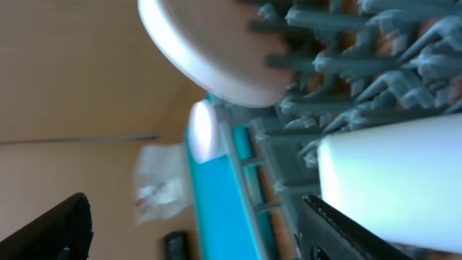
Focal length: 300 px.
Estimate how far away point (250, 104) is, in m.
0.276
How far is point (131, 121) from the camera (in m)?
1.066
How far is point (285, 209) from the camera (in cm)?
30.7
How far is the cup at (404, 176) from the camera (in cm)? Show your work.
True size ≈ 6.4 cm
Edge pixels: (404, 123), (404, 243)
Apparent size = 243 − 123 = 120 px
Depth = focal length × true size ÷ apparent size = 300 × 6.4 ÷ 120 = 16.0 cm
